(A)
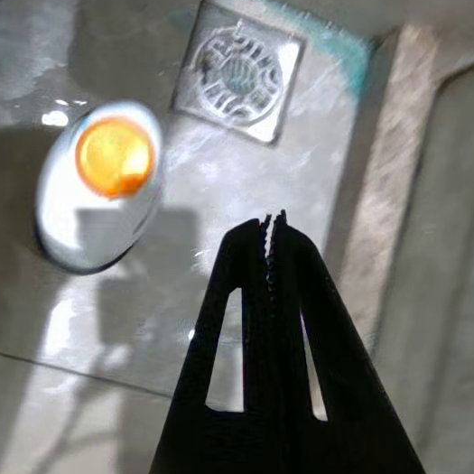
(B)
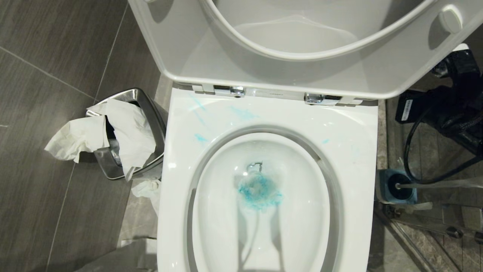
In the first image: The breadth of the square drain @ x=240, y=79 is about 0.10 m.
